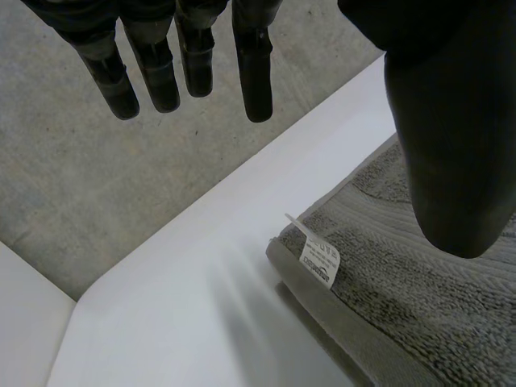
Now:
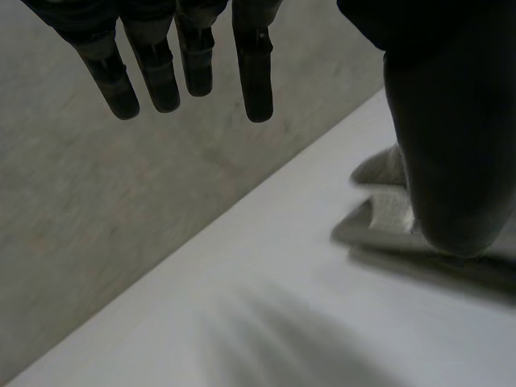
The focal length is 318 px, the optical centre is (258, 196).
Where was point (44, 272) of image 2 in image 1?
[138, 168]
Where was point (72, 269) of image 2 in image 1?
[162, 167]
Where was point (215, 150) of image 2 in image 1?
[295, 49]
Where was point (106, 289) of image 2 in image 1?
[193, 187]
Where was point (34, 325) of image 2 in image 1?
[133, 216]
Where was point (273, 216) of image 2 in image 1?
[364, 112]
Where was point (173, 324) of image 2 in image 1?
[271, 209]
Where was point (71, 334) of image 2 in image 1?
[164, 226]
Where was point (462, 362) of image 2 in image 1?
out of view
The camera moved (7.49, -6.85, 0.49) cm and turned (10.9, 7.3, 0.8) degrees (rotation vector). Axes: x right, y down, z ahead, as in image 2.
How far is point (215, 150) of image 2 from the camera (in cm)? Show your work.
In image 1: (295, 49)
Lens distortion: small
Corrected for the turn = (295, 49) rotated by (-10.9, -7.3, -0.8) degrees = (252, 118)
Disparity in x = 252 - 215 = 37 px
Pixels from centre = 252 - 258 = -6 px
Depth = (focal length × move right - pixels from centre × move ahead) / disparity = (318 × 7.49 - (-6) × 0.49) / 37 = (2381.82 - (-2.94)) / 37 = 2384.76 / 37 = 64.5 cm
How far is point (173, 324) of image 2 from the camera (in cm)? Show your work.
In image 1: (271, 209)
Lens distortion: small
Corrected for the turn = (271, 209) rotated by (-10.9, -7.3, -0.8) degrees = (231, 271)
Disparity in x = 231 - 173 = 58 px
Pixels from centre = 231 - 258 = -27 px
Depth = (focal length × move right - pixels from centre × move ahead) / disparity = (318 × 7.49 - (-27) × 0.49) / 58 = (2381.82 - (-13.23)) / 58 = 2395.05 / 58 = 41.3 cm
